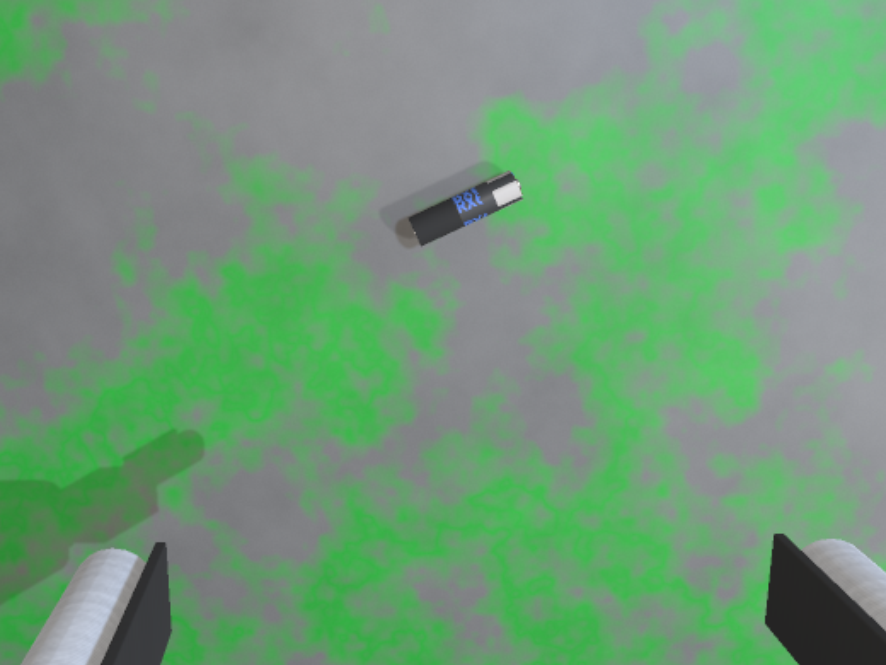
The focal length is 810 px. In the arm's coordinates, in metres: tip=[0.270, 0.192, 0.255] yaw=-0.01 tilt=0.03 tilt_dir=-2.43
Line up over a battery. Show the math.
Battery: at (466, 207)
Going straight down, the gripper lands at: (397, 260)
Offset right in the image ≈ 0.030 m
Offset up in the image ≈ 0.027 m
Image right, in the arm's axes = (cos(yaw), sin(yaw)) = (cos(-0.01), sin(-0.01)) = (1.000, -0.010)
Image up, in the arm's axes = (-sin(yaw), cos(yaw)) = (0.010, 1.000)
Move = offset right × image right + offset up × image up = 0.030 × (1.000, -0.010) + 0.027 × (0.010, 1.000) = (0.030, 0.027) m
New position = tip + move = (0.270, 0.192) + (0.030, 0.027) = (0.300, 0.219) m
Distance to move = √(0.030² + 0.027²) = 0.040 m
Lined up already (within 0.02 m)? 0.040 ≥ 0.02, so no
